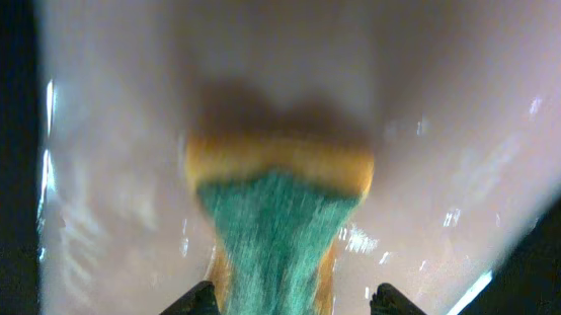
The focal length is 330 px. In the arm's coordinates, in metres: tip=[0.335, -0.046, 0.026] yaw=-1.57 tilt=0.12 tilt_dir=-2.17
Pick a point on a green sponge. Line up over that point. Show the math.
Green sponge: pixel (271, 273)
Spot straight below the gripper: (287, 256)
Gap right in the image ≈ -0.005 m
Gap up in the image ≈ -0.007 m
Image right, in the arm's axes = (cos(yaw), sin(yaw)) = (cos(-1.57), sin(-1.57)) = (0.001, -1.000)
Image up, in the arm's axes = (-sin(yaw), cos(yaw)) = (1.000, 0.001)
Move = gap right × image right + gap up × image up = -0.005 × (0.001, -1.000) + (-0.007) × (1.000, 0.001) = (-0.007, 0.005) m
Target = tip + move = (0.335, -0.046) + (-0.007, 0.005) = (0.328, -0.041) m
Distance to move = √((-0.007)² + 0.005²) = 0.009 m
Lined up before the move (within 0.02 m)? 0.009 < 0.02, so yes
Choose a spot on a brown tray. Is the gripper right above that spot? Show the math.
Brown tray: pixel (121, 152)
Spot straight below the gripper: (287, 256)
Gap right in the image ≈ -0.050 m
Gap up in the image ≈ 0.034 m
Image right, in the arm's axes = (cos(yaw), sin(yaw)) = (cos(-1.57), sin(-1.57)) = (0.001, -1.000)
Image up, in the arm's axes = (-sin(yaw), cos(yaw)) = (1.000, 0.001)
Move = gap right × image right + gap up × image up = -0.050 × (0.001, -1.000) + 0.034 × (1.000, 0.001) = (0.034, 0.050) m
Target = tip + move = (0.335, -0.046) + (0.034, 0.050) = (0.369, 0.004) m
Distance to move = √(0.034² + 0.050²) = 0.060 m
Lined up (within 0.02 m)? 0.060 ≥ 0.02, so no
